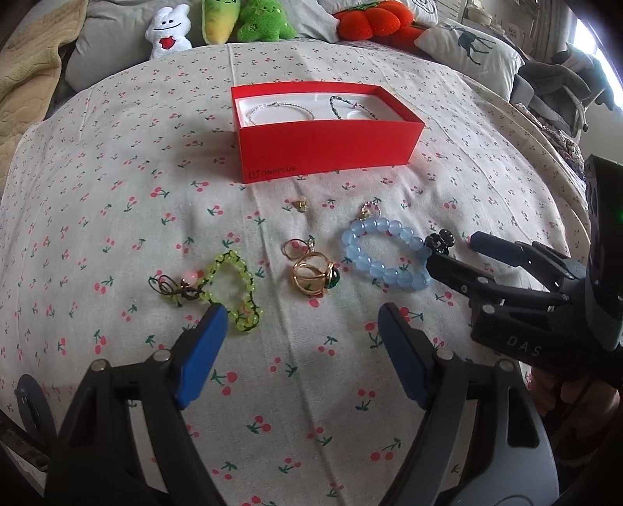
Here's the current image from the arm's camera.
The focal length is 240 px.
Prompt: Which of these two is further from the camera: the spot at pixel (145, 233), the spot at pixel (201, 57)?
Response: the spot at pixel (201, 57)

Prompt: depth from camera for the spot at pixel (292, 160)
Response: around 19.4 cm

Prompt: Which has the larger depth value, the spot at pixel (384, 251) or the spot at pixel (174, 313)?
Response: the spot at pixel (384, 251)

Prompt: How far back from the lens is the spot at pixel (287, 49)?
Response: around 34.8 cm

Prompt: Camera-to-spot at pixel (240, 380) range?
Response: around 11.2 cm

